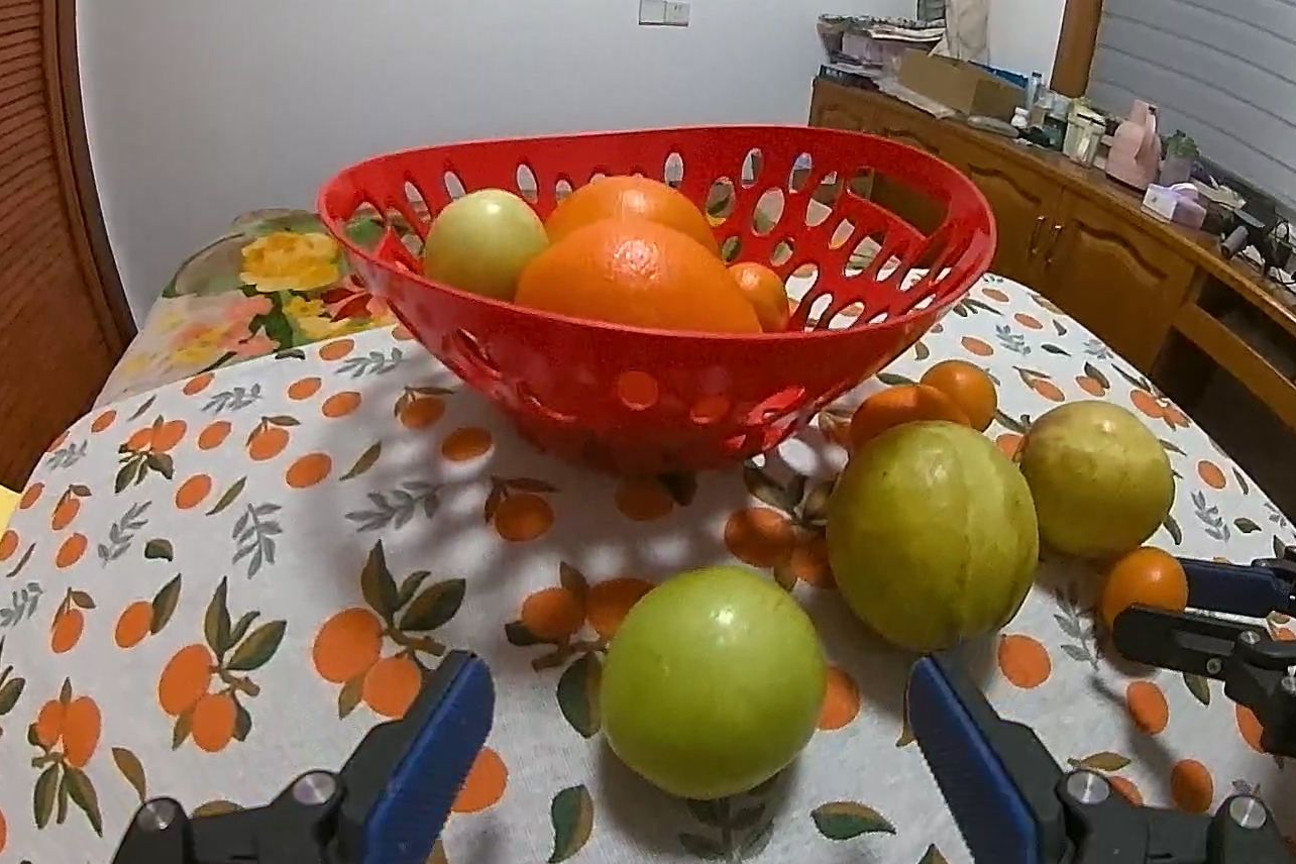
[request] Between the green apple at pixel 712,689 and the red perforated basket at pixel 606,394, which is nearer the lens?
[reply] green apple
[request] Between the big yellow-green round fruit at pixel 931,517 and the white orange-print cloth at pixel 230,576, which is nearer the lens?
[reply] big yellow-green round fruit
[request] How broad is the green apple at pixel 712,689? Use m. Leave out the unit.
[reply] 0.048
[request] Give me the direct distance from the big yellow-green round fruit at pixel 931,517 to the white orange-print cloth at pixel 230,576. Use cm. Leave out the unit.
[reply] 22.9
